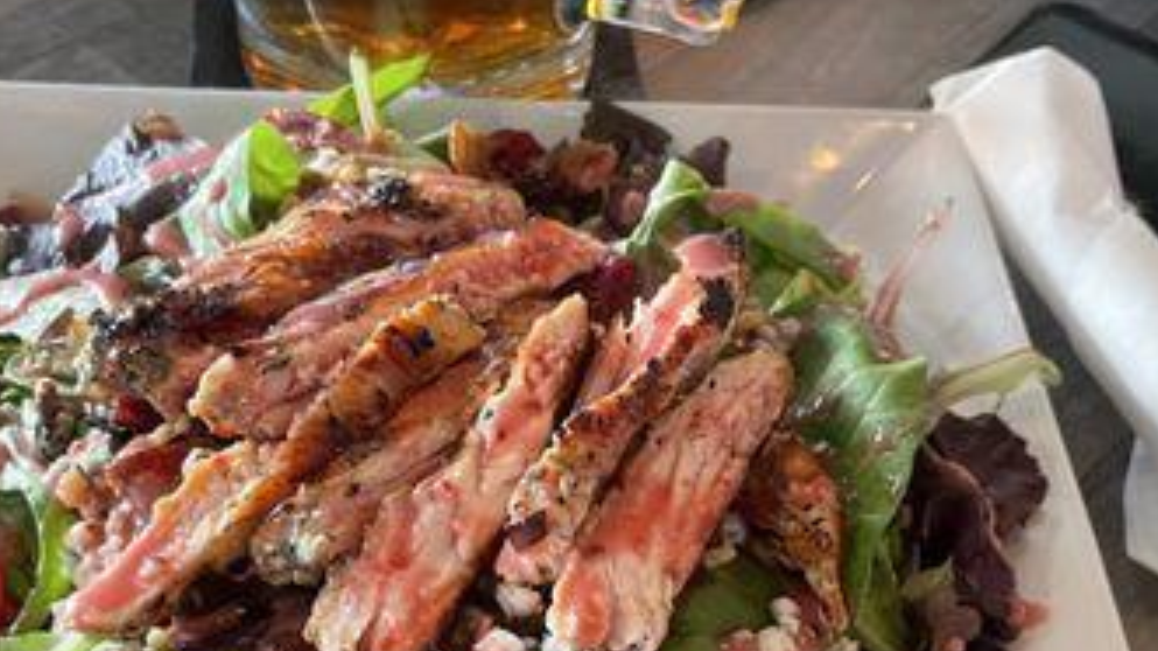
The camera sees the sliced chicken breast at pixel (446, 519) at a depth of 48 cm.
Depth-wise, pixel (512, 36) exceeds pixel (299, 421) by 18 cm.
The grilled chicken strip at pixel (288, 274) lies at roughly 52 cm from the camera.
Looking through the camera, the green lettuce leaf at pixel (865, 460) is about 51 cm away.
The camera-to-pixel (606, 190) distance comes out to 59 cm.
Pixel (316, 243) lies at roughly 52 cm from the camera.
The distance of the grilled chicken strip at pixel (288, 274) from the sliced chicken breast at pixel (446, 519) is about 7 cm.
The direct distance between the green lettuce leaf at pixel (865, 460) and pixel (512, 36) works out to 22 cm.
